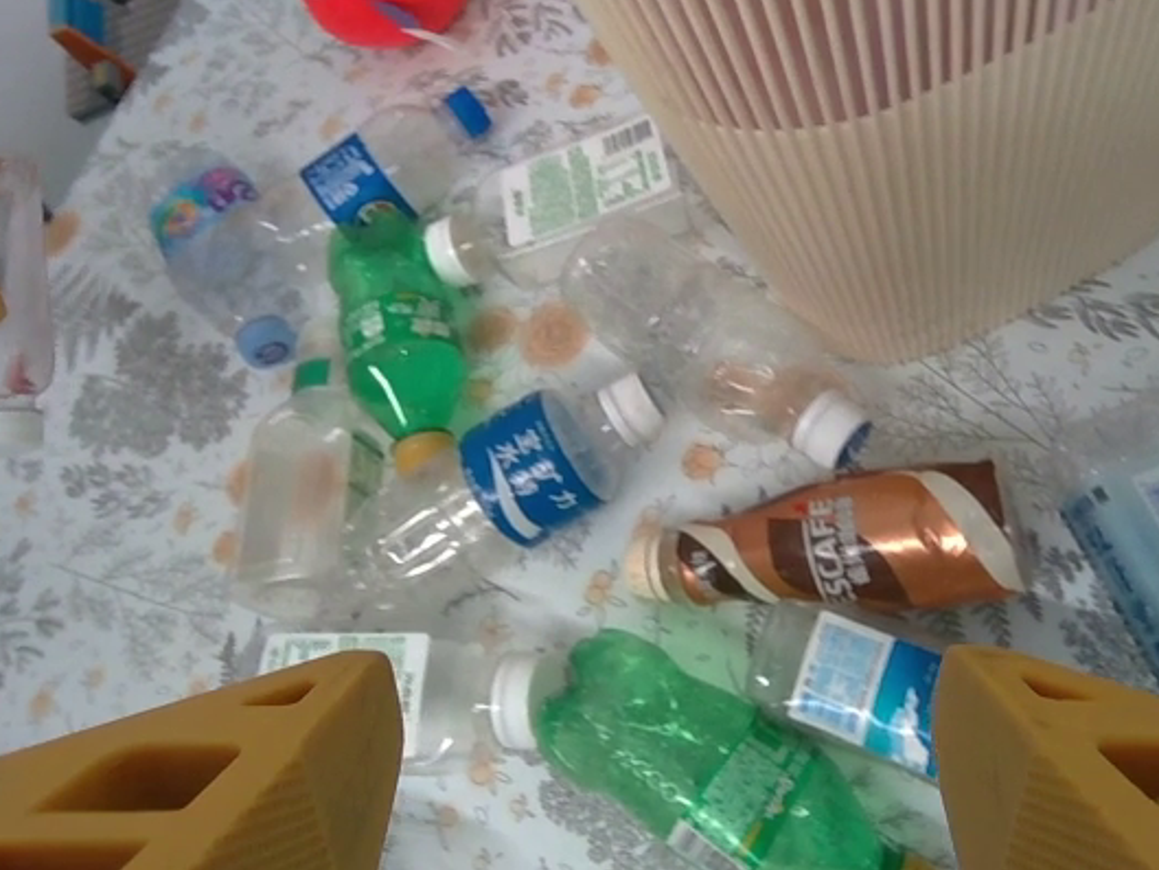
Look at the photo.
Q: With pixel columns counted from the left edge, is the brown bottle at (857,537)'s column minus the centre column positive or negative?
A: Positive
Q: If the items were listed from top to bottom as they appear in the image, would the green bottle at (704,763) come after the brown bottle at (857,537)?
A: Yes
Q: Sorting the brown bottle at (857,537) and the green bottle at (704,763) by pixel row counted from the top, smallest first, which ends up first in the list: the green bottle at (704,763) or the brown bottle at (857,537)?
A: The brown bottle
